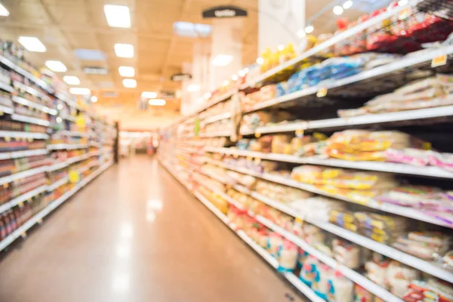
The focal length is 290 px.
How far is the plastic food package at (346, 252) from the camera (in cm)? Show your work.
Edges: (333, 240), (358, 267)
Physical span ≈ 26.1 cm
Span in the image = sqrt((358 - 333)^2 + (267 - 240)^2) = 37 px
Distance = focal length * physical span / span in the image = 290 * 26.1 / 37 = 204.6 cm
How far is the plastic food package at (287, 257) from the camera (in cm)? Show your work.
Edges: (289, 241), (284, 271)
Physical span ≈ 27.2 cm
Span in the image = sqrt((289 - 284)^2 + (271 - 241)^2) = 30 px
Distance = focal length * physical span / span in the image = 290 * 27.2 / 30 = 262.9 cm
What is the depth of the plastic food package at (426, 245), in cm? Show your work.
Edges: (391, 244), (452, 244)
Physical span ≈ 33.4 cm
Span in the image = 452 - 391 = 61 px
Distance = focal length * physical span / span in the image = 290 * 33.4 / 61 = 158.8 cm
